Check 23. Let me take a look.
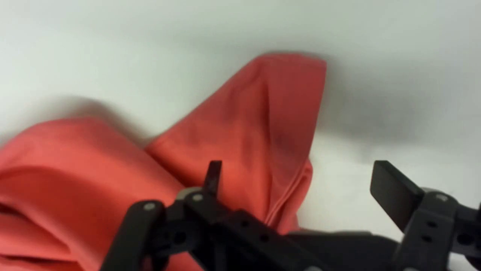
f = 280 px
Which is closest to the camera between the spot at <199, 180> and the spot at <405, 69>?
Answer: spot at <405, 69>
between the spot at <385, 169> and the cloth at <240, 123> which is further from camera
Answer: cloth at <240, 123>
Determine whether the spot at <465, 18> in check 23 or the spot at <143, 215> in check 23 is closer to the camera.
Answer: spot at <143, 215> in check 23
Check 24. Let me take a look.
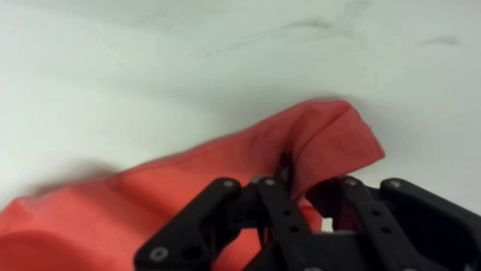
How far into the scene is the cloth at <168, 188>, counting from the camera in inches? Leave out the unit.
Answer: 6.7
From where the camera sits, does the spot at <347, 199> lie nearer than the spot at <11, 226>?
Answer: Yep.
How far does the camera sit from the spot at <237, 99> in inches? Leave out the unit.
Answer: 6.0
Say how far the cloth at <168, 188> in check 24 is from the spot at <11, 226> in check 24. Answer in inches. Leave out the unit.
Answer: 4.4
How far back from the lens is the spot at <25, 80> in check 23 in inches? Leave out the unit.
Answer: 6.8
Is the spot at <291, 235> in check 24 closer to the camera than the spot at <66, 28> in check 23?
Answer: Yep.
